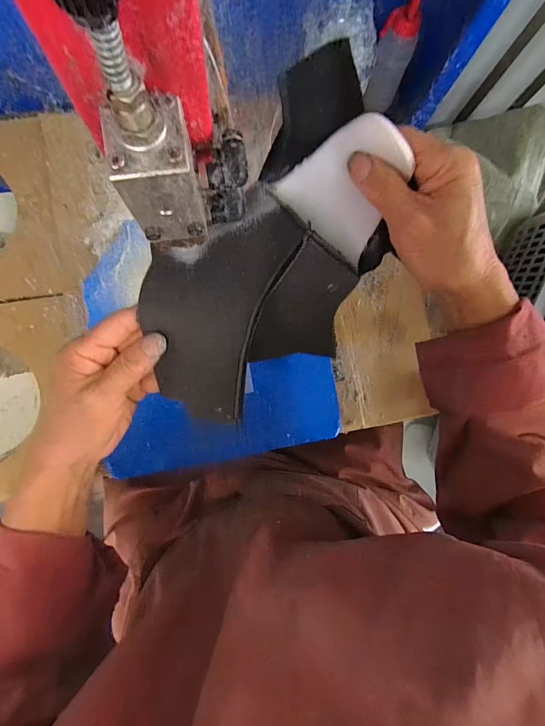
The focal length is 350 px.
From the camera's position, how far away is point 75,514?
0.918ft

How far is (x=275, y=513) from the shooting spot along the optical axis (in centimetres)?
38.8

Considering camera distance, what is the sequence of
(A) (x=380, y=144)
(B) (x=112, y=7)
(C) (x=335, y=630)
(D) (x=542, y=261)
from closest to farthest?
(B) (x=112, y=7) → (C) (x=335, y=630) → (A) (x=380, y=144) → (D) (x=542, y=261)

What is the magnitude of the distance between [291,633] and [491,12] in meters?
0.562

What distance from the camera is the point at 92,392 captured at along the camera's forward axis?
0.242m

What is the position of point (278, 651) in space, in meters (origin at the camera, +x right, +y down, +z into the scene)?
(0.003, 0.161, 0.194)

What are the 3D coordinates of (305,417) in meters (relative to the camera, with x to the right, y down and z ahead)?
(0.044, 0.072, 0.457)

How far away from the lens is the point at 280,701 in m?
0.173

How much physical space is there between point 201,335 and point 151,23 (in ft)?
0.598

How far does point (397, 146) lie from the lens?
0.728 feet

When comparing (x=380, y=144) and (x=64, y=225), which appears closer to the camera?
(x=380, y=144)

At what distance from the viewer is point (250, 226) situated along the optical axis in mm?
257

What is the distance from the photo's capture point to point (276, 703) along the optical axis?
6.78 inches

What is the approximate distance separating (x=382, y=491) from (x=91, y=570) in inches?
14.32

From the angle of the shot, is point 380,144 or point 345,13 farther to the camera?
point 345,13

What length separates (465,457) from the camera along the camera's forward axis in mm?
308

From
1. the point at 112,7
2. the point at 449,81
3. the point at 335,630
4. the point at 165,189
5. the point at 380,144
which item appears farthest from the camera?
the point at 449,81

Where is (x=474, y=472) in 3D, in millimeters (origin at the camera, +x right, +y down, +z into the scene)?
(176, 96, 304)

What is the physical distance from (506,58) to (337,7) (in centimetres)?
37.8

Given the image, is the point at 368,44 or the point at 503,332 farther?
the point at 368,44

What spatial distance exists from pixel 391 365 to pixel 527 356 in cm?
23.3

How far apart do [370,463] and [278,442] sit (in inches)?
5.88

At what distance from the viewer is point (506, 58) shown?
54.8 centimetres
